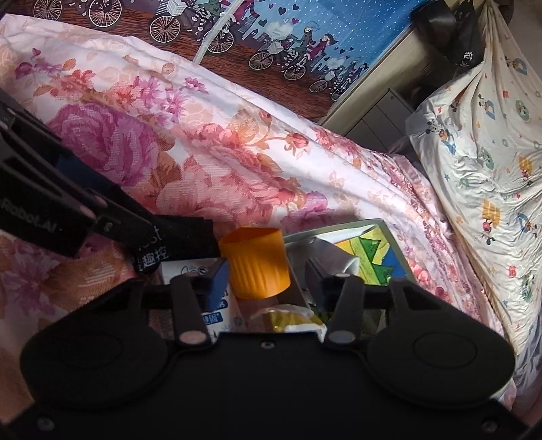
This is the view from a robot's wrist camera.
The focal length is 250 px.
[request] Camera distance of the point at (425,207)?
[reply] 31.9 inches from the camera.
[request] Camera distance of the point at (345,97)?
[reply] 48.3 inches from the camera.
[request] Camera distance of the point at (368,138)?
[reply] 54.6 inches from the camera.
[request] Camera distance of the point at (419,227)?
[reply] 26.2 inches from the camera.
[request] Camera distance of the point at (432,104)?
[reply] 35.2 inches from the camera.
